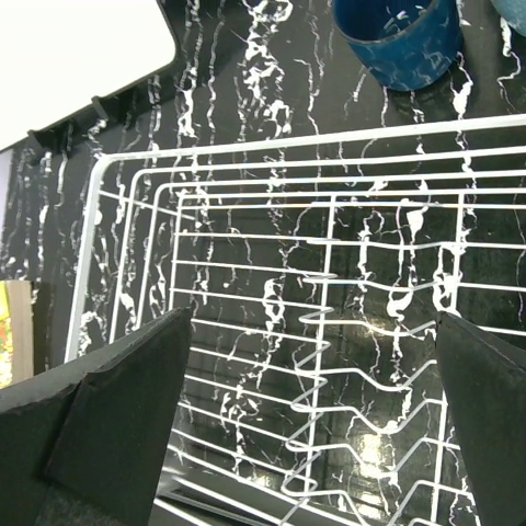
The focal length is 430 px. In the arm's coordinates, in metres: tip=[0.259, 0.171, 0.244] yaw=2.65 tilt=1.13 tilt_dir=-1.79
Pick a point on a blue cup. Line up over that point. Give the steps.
Blue cup: at (406, 41)
Spot straight below the gripper: (455, 336)
Offset right in the image ≈ -0.001 m
Offset up in the image ≈ 0.209 m
Image right, in the arm's axes = (cos(yaw), sin(yaw)) = (cos(2.65), sin(2.65)) = (-0.882, 0.472)
Image up, in the arm's axes = (-sin(yaw), cos(yaw)) = (-0.472, -0.882)
Move = offset right * image right + offset up * image up = -0.001 * (-0.882, 0.472) + 0.209 * (-0.472, -0.882) = (-0.098, -0.185) m
New position = tip + move = (0.259, 0.171) + (-0.098, -0.185) = (0.161, -0.014) m
Length of the move = sqrt((-0.098)^2 + (-0.185)^2) = 0.209 m
Lined up before moving (within 0.02 m)? 0.209 >= 0.02, so no
